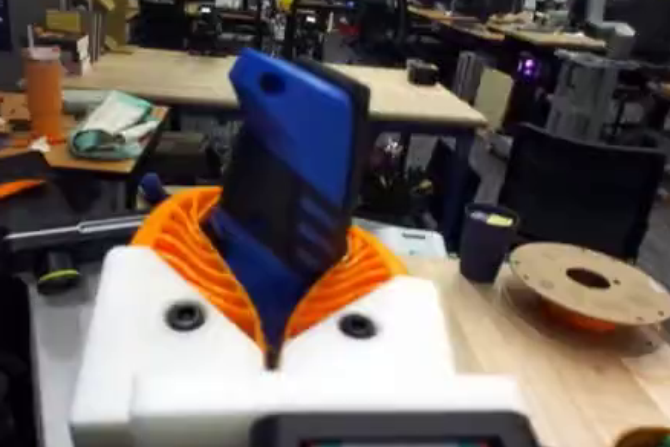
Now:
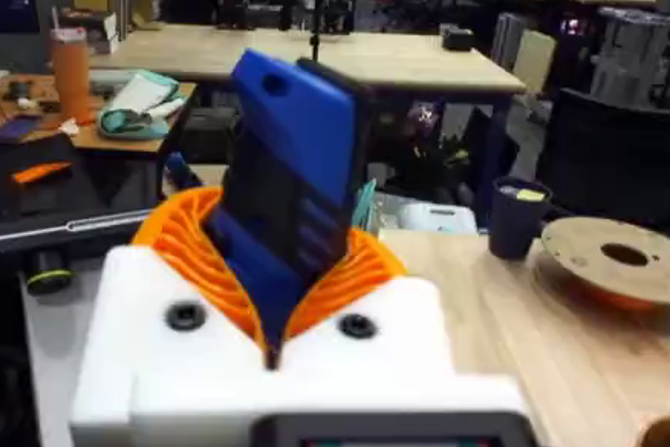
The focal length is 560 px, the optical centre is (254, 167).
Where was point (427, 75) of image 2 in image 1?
[394, 106]
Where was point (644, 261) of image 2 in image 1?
[606, 284]
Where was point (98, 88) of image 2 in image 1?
[70, 108]
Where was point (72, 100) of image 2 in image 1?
[44, 118]
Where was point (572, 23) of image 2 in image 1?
[529, 64]
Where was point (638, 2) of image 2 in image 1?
[590, 46]
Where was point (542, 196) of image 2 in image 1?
[510, 221]
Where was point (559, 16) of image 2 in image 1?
[516, 56]
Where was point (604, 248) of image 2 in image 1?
[569, 272]
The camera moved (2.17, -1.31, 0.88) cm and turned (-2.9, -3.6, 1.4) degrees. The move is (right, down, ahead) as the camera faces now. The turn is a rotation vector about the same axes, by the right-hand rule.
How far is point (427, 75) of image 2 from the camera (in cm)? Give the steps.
Same point in image 1: (394, 106)
Lens distortion: small
With the camera's turn undone = (394, 106) rotated by (2.9, 3.6, -1.4) degrees = (431, 72)
Disparity in x = 431 - 427 = 4 px, too small to triangulate
Estimated depth ~ 235.1 cm
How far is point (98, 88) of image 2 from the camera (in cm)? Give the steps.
Same point in image 1: (70, 108)
Lens distortion: small
With the camera's turn undone = (70, 108) rotated by (2.9, 3.6, -1.4) degrees = (106, 85)
Disparity in x = 106 - 98 = 8 px, too small to triangulate
Estimated depth ~ 179.4 cm
